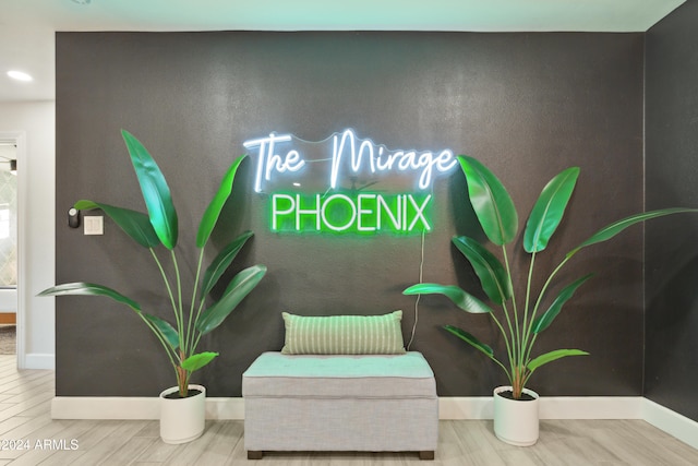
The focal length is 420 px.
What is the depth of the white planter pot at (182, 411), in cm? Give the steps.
Opposite edges: (176, 386), (176, 444)
Physical size ≈ 33.2 cm
Size in the image = 444 - 386 = 58 px
Distance from the camera = focal length * physical size / size in the image = 420 * 33.2 / 58 = 240.4 cm
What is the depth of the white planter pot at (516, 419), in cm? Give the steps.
Opposite edges: (511, 386), (511, 444)
Physical size ≈ 32.7 cm
Size in the image = 444 - 386 = 58 px
Distance from the camera = focal length * physical size / size in the image = 420 * 32.7 / 58 = 236.8 cm
